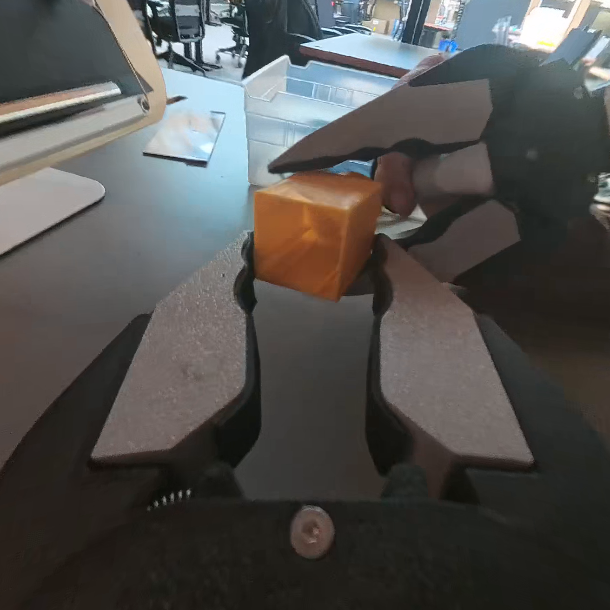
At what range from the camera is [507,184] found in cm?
16.8

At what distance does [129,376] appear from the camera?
79 millimetres

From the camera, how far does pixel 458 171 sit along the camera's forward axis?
183 millimetres

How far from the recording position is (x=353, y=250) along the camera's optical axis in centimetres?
11.6

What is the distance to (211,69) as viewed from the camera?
3.898m

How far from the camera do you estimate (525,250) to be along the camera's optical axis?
17.2 centimetres

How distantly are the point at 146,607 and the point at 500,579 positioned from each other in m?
0.042

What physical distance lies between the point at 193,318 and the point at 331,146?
0.277ft

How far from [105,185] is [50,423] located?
0.353 m

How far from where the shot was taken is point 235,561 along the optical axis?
2.00 inches

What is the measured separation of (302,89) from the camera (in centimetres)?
49.5

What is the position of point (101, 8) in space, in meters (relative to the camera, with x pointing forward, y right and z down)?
(0.274, -0.158, -0.232)

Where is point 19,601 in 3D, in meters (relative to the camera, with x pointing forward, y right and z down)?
(0.052, -0.035, 0.036)

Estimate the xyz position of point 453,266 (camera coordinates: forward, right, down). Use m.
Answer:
(0.161, 0.065, -0.018)

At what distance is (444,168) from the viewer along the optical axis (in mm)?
189
